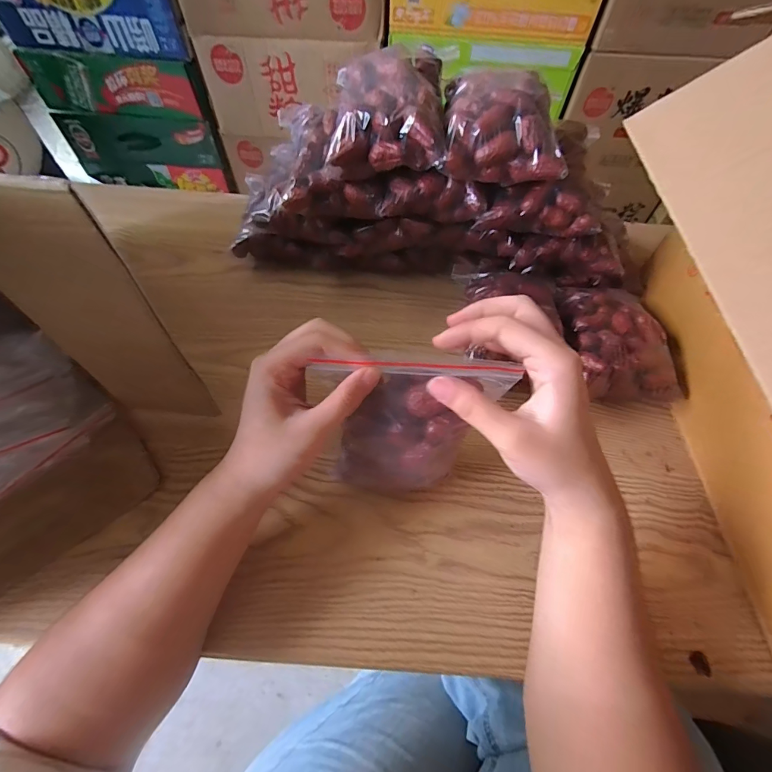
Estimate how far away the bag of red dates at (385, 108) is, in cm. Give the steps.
Edges: (387, 47), (386, 171)
True span ≈ 12.0 cm
Span in pixels = sqrt((387 - 386)^2 + (171 - 47)^2) = 124 px
Focal length ≈ 390 px
Distance from the camera = focal length * true span / span in pixels = 390 * 12.0 / 124 = 37.7 cm
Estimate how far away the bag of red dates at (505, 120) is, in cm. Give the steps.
Edges: (442, 164), (566, 164)
True span ≈ 11.6 cm
Span in pixels = 566 - 442 = 124 px
Distance from the camera = focal length * true span / span in pixels = 390 * 11.6 / 124 = 36.5 cm
